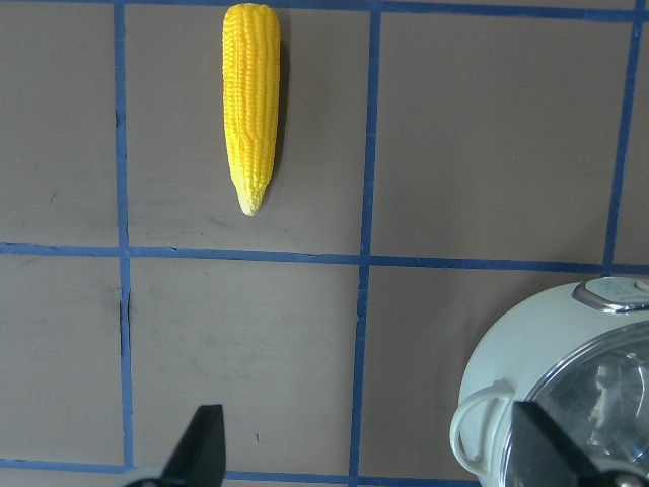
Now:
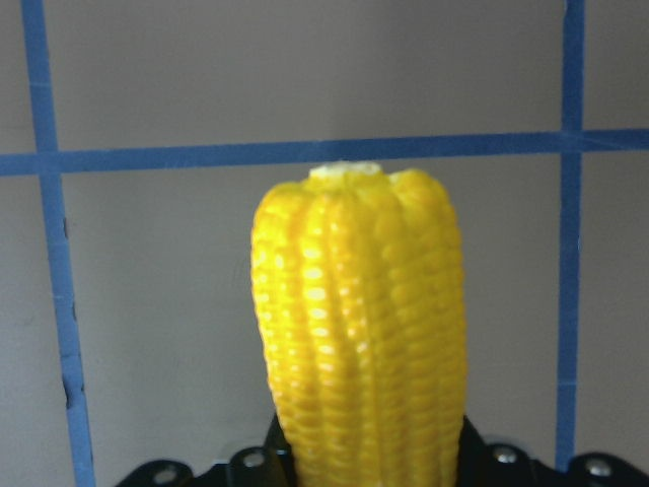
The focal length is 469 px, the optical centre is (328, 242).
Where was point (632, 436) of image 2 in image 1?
[405, 168]
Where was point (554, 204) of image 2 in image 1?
[366, 37]
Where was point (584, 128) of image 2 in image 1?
out of view
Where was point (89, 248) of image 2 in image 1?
[134, 42]
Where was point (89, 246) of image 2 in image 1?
[135, 41]
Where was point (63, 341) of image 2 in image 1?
[117, 90]
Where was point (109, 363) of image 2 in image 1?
[139, 104]
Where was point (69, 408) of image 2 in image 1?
[117, 127]
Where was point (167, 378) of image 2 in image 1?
[168, 115]
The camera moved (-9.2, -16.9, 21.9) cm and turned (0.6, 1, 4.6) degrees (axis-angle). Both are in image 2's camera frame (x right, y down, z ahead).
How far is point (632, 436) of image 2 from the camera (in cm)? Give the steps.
Same point in image 1: (405, 168)
Lens distortion: small
Without the rotation = (405, 168) rotated by (-0.6, -1, -4.6) degrees = (391, 168)
Disparity in y = 168 - 436 = -268 px
Pixels from centre = 168 - 242 = -74 px
Depth = (focal length · move down - pixels from centre · move ahead) / disparity = (469 · (-16.9) - (-74) · 21.9) / (-268) = (-7926.1 - (-1620.6)) / (-268) = -6305.5 / (-268) = 23.5 cm
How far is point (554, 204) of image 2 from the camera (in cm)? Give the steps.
Same point in image 1: (366, 37)
Lens distortion: small
Without the rotation = (366, 37) rotated by (-0.6, -1, -4.6) degrees = (341, 41)
Disparity in x = 341 - 554 = -213 px
Pixels from centre = 341 - 328 = 13 px
Depth = (focal length · move right - pixels from centre · move ahead) / disparity = (469 · (-9.2) - 13 · 21.9) / (-213) = (-4314.8 - 284.7) / (-213) = -4599.5 / (-213) = 21.6 cm
